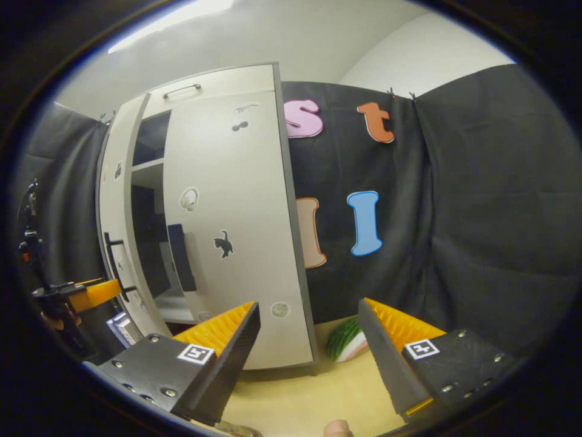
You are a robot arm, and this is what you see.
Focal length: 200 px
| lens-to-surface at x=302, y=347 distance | 41.0 cm |
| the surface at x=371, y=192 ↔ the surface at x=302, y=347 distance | 74.4 cm |
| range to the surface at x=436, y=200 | 76.2 cm |
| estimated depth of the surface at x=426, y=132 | 75.9 cm |
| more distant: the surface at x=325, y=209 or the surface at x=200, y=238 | the surface at x=325, y=209 |
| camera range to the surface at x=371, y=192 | 81.3 cm |
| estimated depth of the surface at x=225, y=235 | 38.3 cm |
